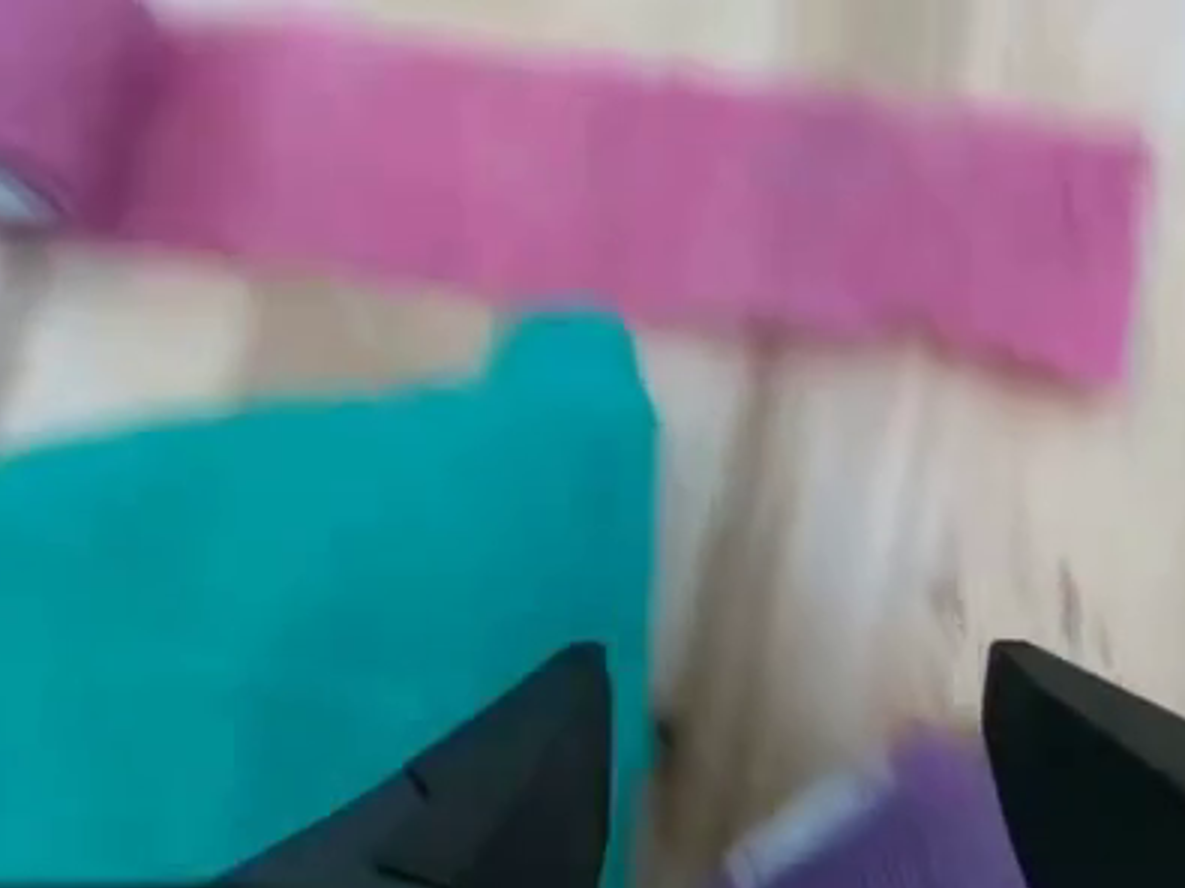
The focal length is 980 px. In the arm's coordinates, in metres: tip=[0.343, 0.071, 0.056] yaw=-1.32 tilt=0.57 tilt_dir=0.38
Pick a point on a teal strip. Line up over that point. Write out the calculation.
Teal strip: pixel (175, 646)
Where the gripper would land: (798, 718)
Error right in the picture: about -0.109 m
Error up in the picture: about 0.011 m
Picture right, in the arm's axes = (cos(yaw), sin(yaw)) = (cos(-1.32), sin(-1.32)) = (0.248, -0.969)
Picture up, in the arm's axes = (-sin(yaw), cos(yaw)) = (0.969, 0.248)
Move = error right * picture right + error up * picture up = -0.109 * (0.248, -0.969) + 0.011 * (0.969, 0.248) = (-0.016, 0.108) m
Goal = tip + move = (0.343, 0.071) + (-0.016, 0.108) = (0.327, 0.179) m
Distance to move = sqrt((-0.016)^2 + 0.108^2) = 0.109 m
Lined up already (within 0.02 m)? 0.109 >= 0.02, so no
